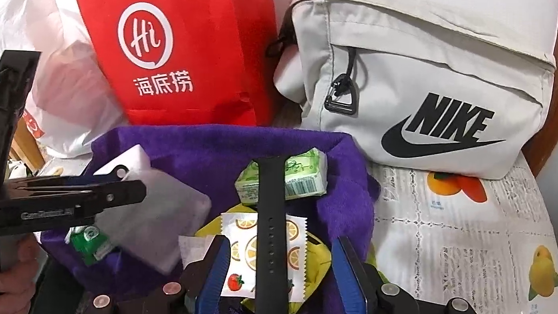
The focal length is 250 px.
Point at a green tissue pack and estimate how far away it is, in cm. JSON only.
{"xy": [299, 174], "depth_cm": 19.1}
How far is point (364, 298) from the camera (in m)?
0.07
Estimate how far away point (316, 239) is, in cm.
17.4
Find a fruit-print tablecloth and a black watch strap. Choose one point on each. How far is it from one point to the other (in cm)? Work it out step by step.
Fruit-print tablecloth: at (475, 247), depth: about 17.9 cm
Black watch strap: at (271, 242), depth: about 15.9 cm
Difference across the image: about 20.0 cm
Depth difference = 17.9 - 15.9 = 2.0 cm
Total distance = sqrt(difference across the image^2 + depth difference^2) = sqrt(20.0^2 + 2.0^2) = 20.1 cm
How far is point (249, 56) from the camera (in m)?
0.23
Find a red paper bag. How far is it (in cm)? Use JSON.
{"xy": [180, 39], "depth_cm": 20.8}
